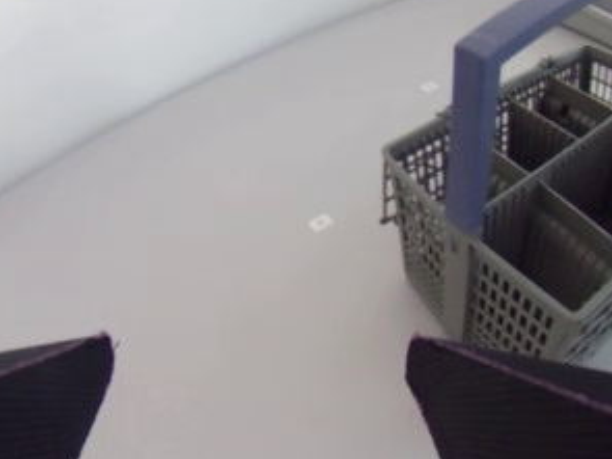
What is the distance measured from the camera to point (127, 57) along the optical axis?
60.5 centimetres

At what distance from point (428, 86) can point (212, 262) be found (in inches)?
12.62

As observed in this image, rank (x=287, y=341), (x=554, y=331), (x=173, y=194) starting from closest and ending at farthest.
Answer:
1. (x=554, y=331)
2. (x=287, y=341)
3. (x=173, y=194)

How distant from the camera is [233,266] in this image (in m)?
0.397

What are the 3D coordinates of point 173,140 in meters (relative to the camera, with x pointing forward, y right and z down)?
(0.568, -0.165, -0.113)

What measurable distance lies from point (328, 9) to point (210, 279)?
1.702ft

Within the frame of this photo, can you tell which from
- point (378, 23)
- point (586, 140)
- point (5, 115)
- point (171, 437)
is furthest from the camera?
point (378, 23)

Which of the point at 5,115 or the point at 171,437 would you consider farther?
the point at 5,115

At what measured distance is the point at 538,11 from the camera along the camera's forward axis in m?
0.161

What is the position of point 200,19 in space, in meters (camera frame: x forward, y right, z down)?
(0.623, -0.148, -0.306)

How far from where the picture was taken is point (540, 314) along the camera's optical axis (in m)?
0.180

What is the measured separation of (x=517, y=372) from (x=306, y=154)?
16.77 inches

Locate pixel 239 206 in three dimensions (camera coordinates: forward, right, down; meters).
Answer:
(0.449, -0.064, -0.022)

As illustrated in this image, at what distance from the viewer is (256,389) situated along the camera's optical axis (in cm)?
31.2

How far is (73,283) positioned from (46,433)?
16.05 inches

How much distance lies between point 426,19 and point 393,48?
0.108 m

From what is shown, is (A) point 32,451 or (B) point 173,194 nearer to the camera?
(A) point 32,451

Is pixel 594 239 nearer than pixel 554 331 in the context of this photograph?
No

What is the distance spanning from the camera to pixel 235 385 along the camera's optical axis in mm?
317

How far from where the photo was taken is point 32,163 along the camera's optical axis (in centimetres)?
62.0

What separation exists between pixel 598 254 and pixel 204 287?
0.980 ft

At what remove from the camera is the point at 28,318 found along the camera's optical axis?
1.348 feet

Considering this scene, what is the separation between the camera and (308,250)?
0.390m
